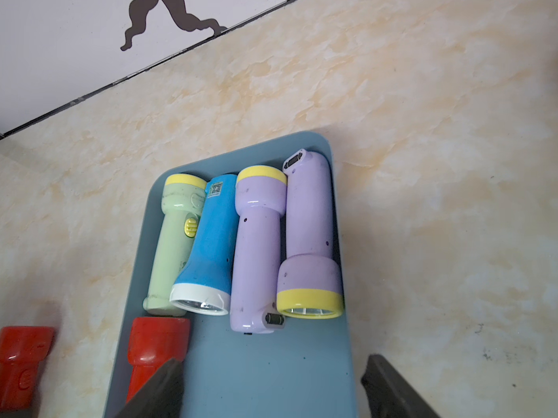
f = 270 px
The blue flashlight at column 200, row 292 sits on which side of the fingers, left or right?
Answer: left
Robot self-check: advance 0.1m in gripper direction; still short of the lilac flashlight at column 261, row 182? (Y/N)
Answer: Y.
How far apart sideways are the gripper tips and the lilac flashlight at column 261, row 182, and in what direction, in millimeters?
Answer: left: 13
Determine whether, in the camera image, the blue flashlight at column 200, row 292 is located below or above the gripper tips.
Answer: Above.
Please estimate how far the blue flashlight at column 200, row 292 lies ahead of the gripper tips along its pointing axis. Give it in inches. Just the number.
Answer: 3.7
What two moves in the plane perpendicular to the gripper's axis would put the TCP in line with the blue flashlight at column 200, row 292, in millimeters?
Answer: left: 57, down: 45
